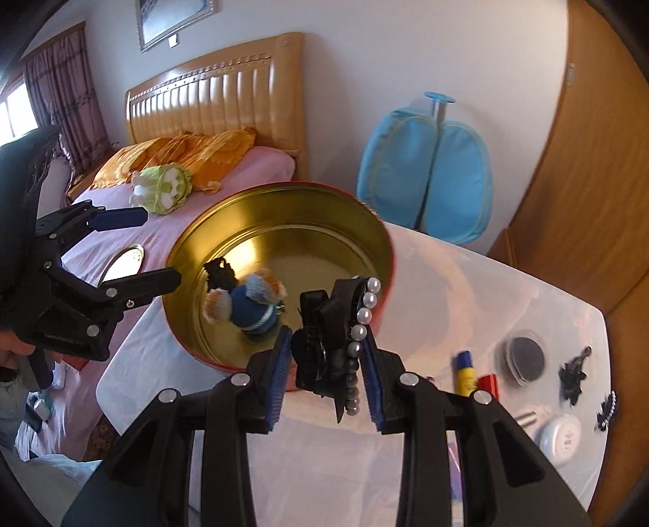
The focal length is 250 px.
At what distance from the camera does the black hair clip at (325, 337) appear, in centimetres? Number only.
10.7
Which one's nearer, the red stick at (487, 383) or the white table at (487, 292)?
red stick
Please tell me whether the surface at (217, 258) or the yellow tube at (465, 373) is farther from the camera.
surface at (217, 258)
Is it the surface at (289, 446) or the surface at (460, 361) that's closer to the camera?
surface at (289, 446)
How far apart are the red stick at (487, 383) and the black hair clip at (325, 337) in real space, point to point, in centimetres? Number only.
22.7
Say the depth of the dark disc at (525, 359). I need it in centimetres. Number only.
22.2
